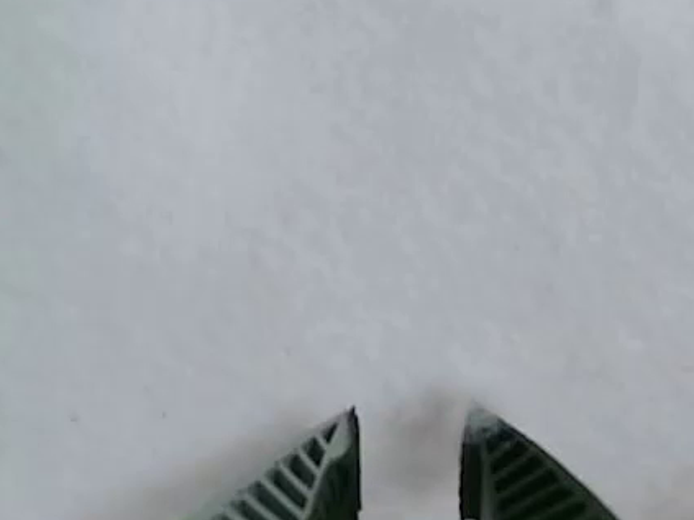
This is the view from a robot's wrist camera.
Query: Tell me the distance between the camera and point [484, 320]. Tell me briefly.
Result: Roughly 0.130 m from the viewpoint.
Query: For point [493, 473] and point [125, 453], which is farther from the camera? Tell me briefly.
Result: Point [125, 453], by depth.
Query: Point [537, 384]: less than 0.059 m from camera? (Y/N)
Result: N
Query: Give me the depth of point [136, 314]. Tell me briefly.
Result: It's roughly 0.136 m from the lens.
Query: Looking at this photo, what's the depth of point [671, 212]? Tell me briefly.
Result: 0.126 m.
Query: Let me check the distance from point [324, 445] to point [484, 320]. Tell me briefly.
Result: Estimated: 0.036 m.
Query: Tell me the distance between the camera and point [324, 445]. Tell me briefly.
Result: Maybe 0.117 m.
Query: Compute the norm of the vector from point [537, 384] to point [125, 453]. Tell me briefly.
Result: roughly 0.075 m
